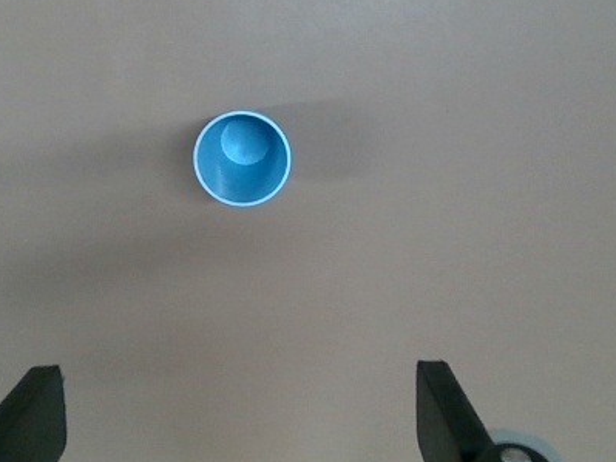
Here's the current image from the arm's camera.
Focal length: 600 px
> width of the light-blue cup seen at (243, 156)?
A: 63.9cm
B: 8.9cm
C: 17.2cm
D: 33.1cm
B
